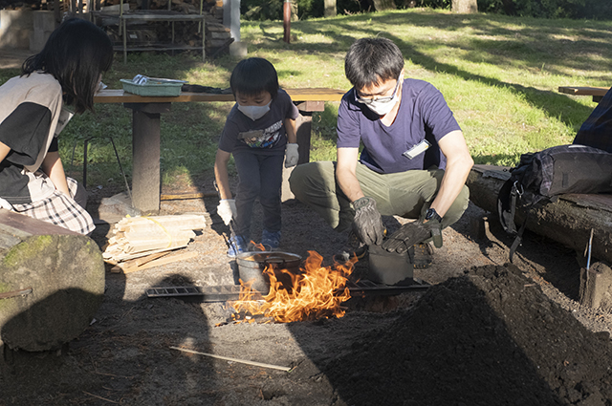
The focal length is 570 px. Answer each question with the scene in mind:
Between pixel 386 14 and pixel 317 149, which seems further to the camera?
pixel 386 14

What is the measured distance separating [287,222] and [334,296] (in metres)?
1.83

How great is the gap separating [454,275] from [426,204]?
2.02ft

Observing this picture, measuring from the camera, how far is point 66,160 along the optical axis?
6.83 metres

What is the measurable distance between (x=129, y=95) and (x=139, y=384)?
2915mm

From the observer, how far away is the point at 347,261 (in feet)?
13.4

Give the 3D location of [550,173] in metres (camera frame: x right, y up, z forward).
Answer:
(1.61, 0.19, 3.76)

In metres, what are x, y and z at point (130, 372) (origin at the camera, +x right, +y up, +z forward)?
(-0.82, -0.79, 2.68)

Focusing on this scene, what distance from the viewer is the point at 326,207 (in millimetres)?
4242

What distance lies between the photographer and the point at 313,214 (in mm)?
5500

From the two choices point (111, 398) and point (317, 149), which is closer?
point (111, 398)

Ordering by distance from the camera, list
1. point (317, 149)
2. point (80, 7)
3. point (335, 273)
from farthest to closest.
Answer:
point (80, 7)
point (317, 149)
point (335, 273)

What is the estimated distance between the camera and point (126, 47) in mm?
11883

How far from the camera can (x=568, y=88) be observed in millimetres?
6512

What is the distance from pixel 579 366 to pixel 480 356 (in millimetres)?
424

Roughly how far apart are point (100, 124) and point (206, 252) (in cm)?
464

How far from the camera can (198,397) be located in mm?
2465

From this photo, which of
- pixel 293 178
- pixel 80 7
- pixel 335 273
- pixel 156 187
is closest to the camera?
pixel 335 273

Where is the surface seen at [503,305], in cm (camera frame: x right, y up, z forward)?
(96, -50, 277)

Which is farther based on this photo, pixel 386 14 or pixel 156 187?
pixel 386 14

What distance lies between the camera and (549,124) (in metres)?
8.88

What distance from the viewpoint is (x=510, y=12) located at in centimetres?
2445

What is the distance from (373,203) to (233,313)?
1105 millimetres
